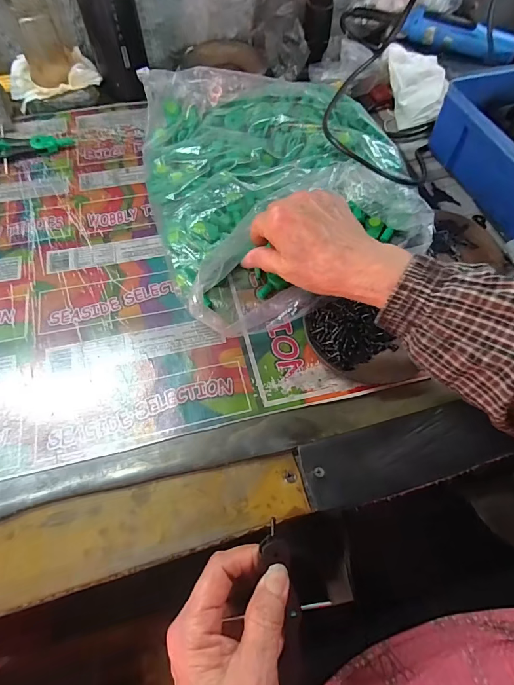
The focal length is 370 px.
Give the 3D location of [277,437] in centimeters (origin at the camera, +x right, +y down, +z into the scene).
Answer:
(1.6, 7.4, 28.8)

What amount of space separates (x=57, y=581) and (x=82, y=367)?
6.16 inches

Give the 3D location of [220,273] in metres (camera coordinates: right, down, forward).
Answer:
(-0.033, -0.063, 0.335)

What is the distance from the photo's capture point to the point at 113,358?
32.0cm

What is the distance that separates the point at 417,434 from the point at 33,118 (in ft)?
1.95

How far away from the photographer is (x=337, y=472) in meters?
0.27

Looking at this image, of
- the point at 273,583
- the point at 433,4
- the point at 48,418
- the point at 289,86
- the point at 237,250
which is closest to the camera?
the point at 273,583

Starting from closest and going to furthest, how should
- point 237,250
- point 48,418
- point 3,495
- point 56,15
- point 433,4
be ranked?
point 3,495 → point 48,418 → point 237,250 → point 56,15 → point 433,4

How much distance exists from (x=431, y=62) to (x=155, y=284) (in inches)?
20.06

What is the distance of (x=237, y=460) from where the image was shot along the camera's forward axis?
0.28 meters

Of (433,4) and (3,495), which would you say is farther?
(433,4)

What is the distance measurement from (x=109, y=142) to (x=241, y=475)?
17.36 inches

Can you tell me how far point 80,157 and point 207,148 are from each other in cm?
17.7

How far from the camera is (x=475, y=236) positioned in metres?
0.39

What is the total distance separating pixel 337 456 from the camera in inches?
10.94

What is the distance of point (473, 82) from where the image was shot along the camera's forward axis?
0.43 metres

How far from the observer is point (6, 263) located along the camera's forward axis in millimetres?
365

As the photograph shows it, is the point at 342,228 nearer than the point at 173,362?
Yes

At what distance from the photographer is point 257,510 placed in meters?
0.27

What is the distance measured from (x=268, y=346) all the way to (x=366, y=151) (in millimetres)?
236

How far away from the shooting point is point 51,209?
1.334 ft

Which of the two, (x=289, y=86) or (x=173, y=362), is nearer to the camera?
(x=173, y=362)

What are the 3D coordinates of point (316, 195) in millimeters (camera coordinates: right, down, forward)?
(45, -113, 282)
